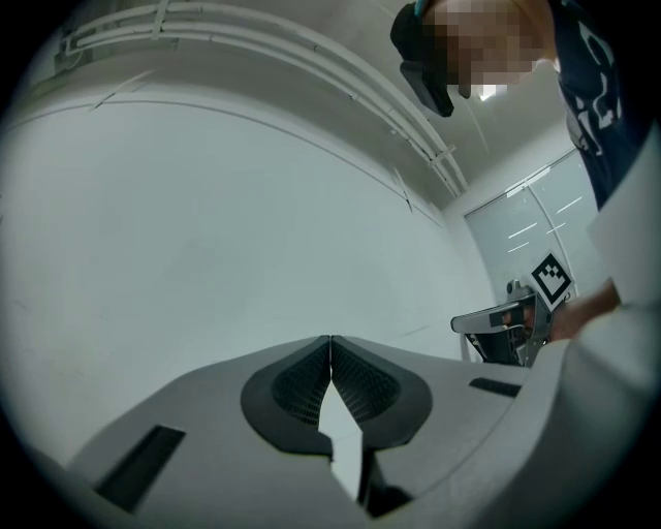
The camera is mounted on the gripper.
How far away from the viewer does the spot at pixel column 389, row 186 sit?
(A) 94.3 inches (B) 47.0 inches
(B) 47.0 inches
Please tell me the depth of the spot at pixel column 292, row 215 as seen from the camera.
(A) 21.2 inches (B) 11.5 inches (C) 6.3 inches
(A) 21.2 inches
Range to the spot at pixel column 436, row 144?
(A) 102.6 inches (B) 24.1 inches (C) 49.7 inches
(C) 49.7 inches
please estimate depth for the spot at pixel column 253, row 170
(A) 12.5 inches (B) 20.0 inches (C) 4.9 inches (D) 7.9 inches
(B) 20.0 inches
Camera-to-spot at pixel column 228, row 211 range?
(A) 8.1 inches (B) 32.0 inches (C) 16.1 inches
(C) 16.1 inches
